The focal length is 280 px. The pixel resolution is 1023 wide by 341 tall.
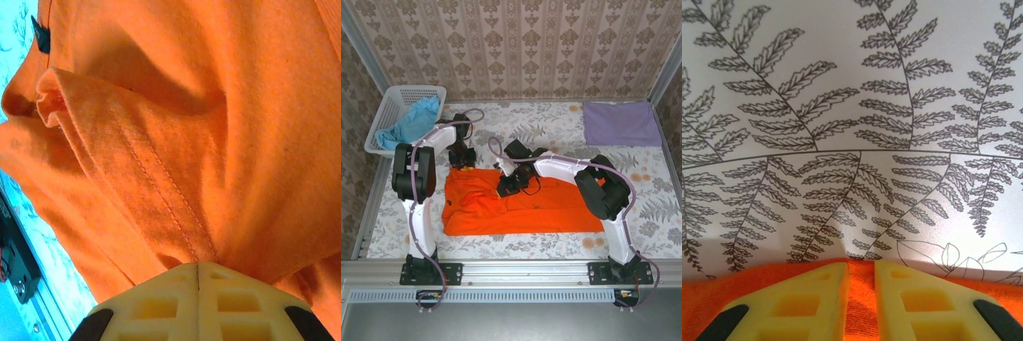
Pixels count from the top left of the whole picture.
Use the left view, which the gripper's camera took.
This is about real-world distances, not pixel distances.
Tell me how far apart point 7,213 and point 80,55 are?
239 millimetres

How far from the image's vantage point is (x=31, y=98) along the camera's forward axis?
225 mm

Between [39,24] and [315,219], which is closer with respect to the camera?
[315,219]

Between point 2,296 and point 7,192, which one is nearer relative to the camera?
point 7,192

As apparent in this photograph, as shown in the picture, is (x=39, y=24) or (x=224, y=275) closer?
(x=224, y=275)

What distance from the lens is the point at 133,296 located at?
70 mm

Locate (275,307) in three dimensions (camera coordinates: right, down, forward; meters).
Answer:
(0.024, 0.031, 0.061)

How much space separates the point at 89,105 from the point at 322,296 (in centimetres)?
11.0

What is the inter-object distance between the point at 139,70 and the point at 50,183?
9.7 cm

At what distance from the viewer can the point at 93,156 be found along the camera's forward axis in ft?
0.350

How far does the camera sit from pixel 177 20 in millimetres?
109

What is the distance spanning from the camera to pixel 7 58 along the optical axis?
25.5 centimetres

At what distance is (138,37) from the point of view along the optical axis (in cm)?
12.6

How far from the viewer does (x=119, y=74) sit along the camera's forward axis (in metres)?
0.140

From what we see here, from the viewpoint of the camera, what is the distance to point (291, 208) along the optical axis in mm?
85

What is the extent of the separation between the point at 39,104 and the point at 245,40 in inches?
4.12

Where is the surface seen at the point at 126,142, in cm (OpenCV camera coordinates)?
(-1.6, -1.0, 10.6)
